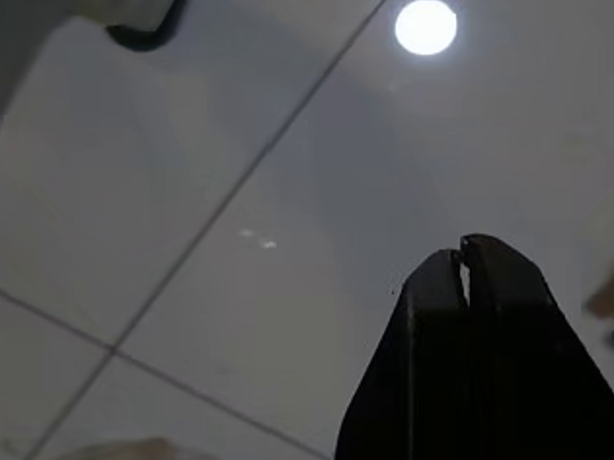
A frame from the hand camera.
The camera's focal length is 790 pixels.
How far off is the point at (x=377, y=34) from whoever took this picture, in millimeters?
617

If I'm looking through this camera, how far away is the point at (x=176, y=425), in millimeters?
788

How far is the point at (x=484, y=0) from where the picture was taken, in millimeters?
600

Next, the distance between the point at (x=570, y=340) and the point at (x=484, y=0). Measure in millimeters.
567

